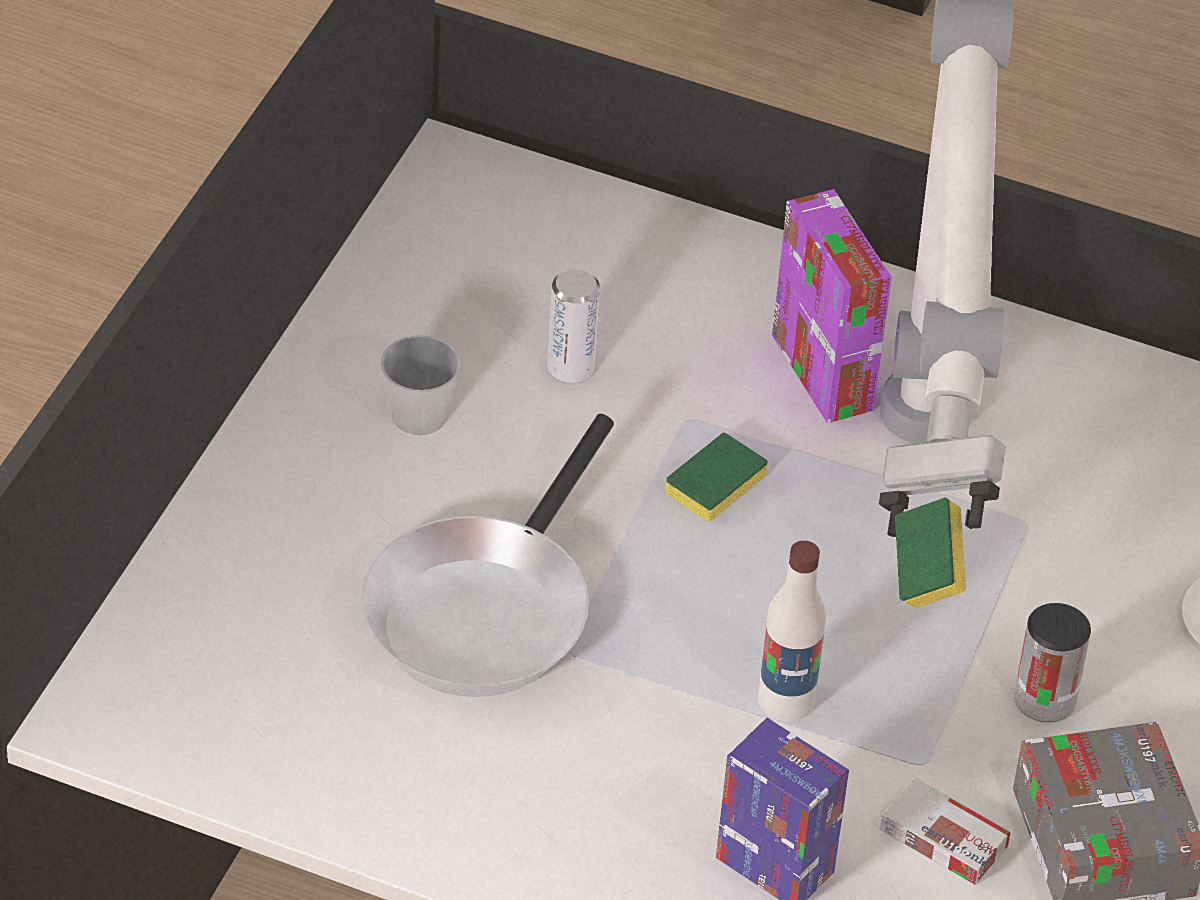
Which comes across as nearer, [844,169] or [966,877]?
[966,877]

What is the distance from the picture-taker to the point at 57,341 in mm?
5844

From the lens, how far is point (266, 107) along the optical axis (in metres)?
4.507

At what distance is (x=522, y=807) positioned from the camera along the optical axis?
431.2cm

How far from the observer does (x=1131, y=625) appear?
452.6 cm

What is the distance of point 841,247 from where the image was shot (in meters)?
4.605

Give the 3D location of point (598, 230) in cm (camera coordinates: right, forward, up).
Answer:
(-0.2, 491.0, 25.5)

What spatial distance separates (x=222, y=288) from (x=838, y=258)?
0.668m

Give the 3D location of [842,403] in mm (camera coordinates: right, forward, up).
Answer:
(270, 4697, 52)

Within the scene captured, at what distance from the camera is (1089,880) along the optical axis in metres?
4.215

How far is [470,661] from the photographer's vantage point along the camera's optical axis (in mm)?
4439

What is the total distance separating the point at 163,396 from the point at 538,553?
0.433 m

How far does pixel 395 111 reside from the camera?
4903 millimetres

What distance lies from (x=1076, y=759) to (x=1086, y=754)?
0.51 inches

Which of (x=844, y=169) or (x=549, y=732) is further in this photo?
(x=844, y=169)

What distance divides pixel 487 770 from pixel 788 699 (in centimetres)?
32.2

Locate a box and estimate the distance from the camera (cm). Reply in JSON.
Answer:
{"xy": [781, 812], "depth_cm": 415.5}

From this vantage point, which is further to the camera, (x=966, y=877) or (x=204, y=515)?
(x=204, y=515)
